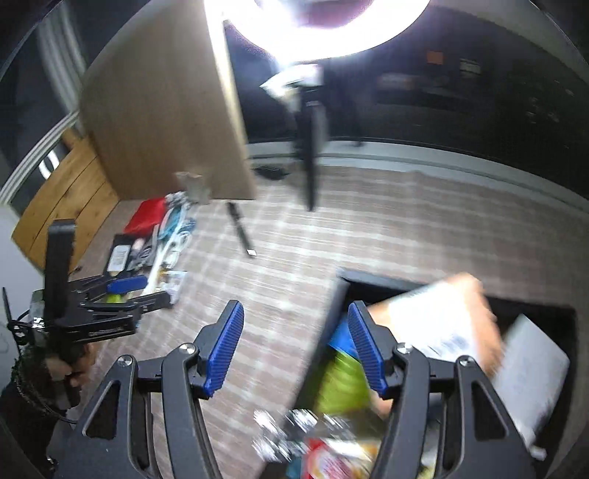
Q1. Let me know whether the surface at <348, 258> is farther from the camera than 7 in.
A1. Yep.

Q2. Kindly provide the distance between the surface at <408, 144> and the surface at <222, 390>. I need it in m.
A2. 0.504 m.

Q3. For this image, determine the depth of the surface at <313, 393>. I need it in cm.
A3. 17.0 cm.

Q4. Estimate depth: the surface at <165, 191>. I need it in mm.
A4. 472 mm.

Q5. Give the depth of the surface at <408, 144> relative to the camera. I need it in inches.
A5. 14.7 in.

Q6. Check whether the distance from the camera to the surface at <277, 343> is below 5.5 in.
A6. Nope.

